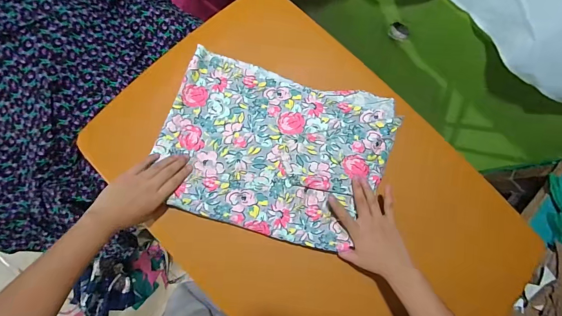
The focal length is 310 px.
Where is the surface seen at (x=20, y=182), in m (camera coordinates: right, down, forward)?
(-0.526, 0.049, 0.625)

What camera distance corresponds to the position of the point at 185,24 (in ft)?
2.224

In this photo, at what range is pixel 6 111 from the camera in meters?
0.622

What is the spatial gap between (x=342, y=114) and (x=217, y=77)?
233 mm

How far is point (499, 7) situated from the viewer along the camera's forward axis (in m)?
0.645

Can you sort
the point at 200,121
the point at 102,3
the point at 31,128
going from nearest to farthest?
the point at 200,121 < the point at 31,128 < the point at 102,3

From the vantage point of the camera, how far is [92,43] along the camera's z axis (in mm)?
657

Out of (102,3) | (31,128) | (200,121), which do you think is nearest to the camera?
(200,121)

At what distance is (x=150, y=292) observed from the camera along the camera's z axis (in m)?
1.179

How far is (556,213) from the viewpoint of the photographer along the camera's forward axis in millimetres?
655

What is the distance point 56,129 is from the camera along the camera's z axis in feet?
1.983

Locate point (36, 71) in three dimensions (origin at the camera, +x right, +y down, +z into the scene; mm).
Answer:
(-488, -173, 618)

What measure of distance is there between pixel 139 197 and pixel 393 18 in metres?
0.836

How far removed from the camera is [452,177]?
0.615 metres

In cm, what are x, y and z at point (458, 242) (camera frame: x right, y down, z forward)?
(34.8, 16.6, 60.8)

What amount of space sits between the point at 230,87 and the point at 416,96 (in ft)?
2.514

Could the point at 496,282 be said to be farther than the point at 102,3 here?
No

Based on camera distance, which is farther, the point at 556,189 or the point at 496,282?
the point at 556,189

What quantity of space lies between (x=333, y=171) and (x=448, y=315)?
250mm

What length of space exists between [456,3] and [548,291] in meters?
0.642

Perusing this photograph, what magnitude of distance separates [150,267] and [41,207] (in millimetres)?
663

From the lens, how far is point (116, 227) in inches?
16.50
